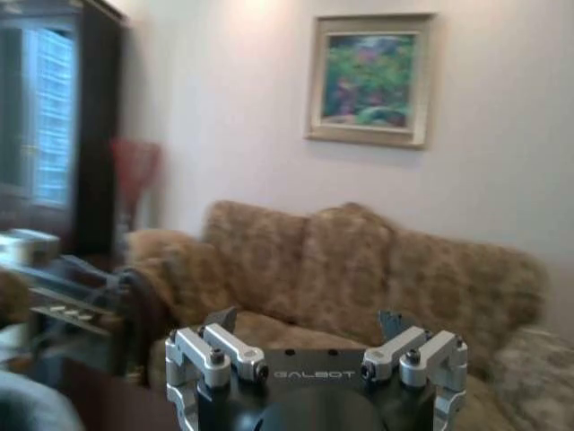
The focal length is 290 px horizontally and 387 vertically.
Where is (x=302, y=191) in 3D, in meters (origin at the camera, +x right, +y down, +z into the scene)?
(0.105, -0.158, 2.209)

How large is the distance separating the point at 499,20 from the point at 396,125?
74.7cm

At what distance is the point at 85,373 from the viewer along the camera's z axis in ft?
3.376

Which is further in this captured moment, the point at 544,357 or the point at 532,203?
the point at 532,203

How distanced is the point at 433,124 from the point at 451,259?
0.711 m

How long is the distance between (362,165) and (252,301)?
1.040m

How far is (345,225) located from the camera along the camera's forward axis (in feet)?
6.077

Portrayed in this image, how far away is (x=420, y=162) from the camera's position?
6.425 feet

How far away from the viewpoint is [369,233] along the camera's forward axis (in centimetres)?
179.9

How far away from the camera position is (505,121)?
1798 mm

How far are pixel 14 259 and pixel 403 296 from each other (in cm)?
254.5

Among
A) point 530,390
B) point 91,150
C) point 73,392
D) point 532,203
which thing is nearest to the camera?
point 73,392

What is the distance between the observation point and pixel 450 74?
1.888 metres

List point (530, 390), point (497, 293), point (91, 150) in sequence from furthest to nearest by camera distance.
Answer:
point (91, 150), point (497, 293), point (530, 390)

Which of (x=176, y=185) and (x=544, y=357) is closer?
(x=544, y=357)

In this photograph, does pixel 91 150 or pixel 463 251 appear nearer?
pixel 463 251

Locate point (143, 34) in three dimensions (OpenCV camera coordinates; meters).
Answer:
(-1.323, -1.266, 2.656)

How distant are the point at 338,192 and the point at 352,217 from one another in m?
0.288

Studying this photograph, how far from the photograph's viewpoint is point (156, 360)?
143.9cm

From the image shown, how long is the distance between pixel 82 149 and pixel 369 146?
7.610ft

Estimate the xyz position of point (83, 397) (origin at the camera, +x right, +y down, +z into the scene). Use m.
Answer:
(-0.653, 0.425, 0.923)

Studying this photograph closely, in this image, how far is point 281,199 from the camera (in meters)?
2.262

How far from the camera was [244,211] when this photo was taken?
203.4cm
